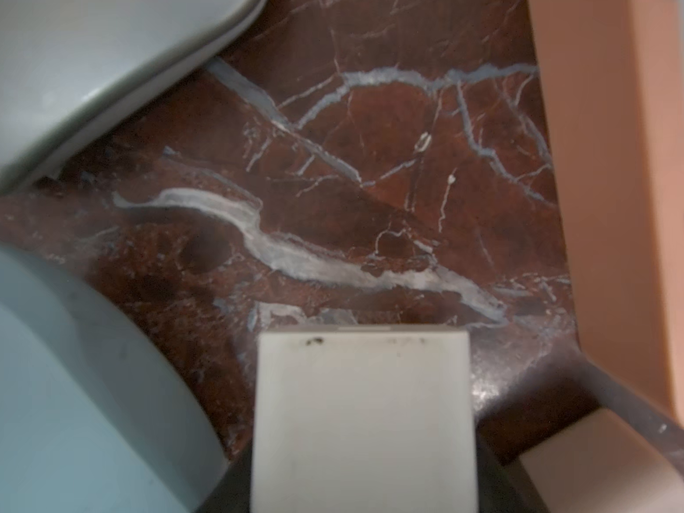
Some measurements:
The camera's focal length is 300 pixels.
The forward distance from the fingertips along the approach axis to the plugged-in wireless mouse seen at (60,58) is 14 mm.
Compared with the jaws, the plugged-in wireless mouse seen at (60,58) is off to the left.
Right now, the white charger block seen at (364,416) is 42 mm from the gripper tips.
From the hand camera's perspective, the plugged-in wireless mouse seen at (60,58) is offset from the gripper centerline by 94 mm up.
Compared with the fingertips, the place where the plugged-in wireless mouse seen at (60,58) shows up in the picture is higher.
